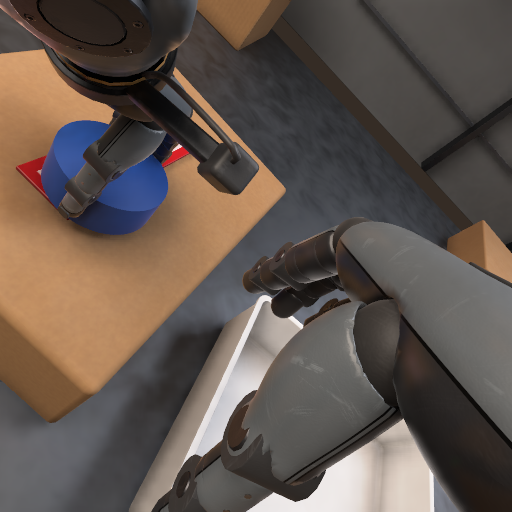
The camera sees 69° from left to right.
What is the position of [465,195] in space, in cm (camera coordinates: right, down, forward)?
(87.4, -25.2, 154.7)

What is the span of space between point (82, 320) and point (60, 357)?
0.104ft

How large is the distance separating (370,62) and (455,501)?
1.56 metres

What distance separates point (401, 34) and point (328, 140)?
1.828 feet

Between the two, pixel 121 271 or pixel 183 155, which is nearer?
pixel 121 271

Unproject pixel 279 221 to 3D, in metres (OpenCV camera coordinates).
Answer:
(0.047, -0.069, 0.739)

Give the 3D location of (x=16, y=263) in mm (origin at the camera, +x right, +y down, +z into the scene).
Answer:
(-179, 6, 278)

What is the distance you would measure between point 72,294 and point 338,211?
72.5 centimetres

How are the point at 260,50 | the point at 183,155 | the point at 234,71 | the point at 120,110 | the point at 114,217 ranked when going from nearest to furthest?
the point at 120,110 < the point at 114,217 < the point at 183,155 < the point at 234,71 < the point at 260,50

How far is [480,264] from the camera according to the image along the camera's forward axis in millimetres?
1026

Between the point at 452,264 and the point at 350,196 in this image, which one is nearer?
the point at 452,264

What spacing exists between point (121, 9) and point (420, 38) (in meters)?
1.47

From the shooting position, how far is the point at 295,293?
20.9 centimetres

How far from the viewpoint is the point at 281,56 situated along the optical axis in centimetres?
118.0

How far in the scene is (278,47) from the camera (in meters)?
1.20

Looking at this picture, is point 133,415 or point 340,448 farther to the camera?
point 133,415

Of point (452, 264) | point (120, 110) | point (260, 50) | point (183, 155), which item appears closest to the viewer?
point (452, 264)

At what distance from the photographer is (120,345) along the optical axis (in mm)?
296

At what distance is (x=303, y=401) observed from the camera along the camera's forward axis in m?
0.09

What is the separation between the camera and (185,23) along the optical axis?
130mm

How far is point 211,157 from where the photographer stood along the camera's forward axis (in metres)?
0.17

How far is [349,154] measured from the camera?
1134mm

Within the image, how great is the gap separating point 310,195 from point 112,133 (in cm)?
66.1
